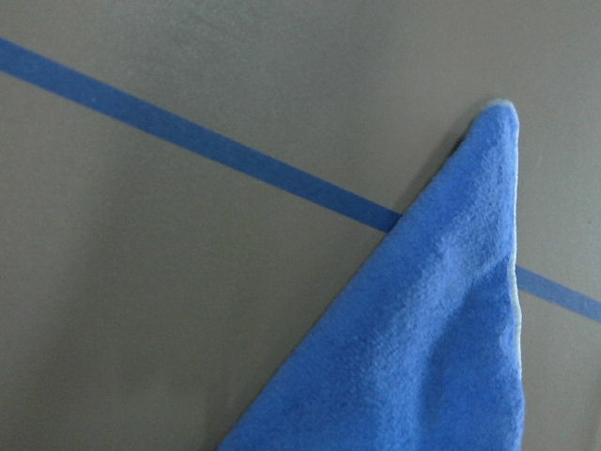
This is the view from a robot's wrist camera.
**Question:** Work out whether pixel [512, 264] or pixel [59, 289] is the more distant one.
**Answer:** Pixel [512, 264]

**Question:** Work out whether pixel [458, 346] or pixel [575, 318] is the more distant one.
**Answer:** Pixel [575, 318]

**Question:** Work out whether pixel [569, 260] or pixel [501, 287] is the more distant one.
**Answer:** Pixel [569, 260]

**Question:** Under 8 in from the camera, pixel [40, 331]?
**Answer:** Yes

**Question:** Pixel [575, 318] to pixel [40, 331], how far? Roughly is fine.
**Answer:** 9 in

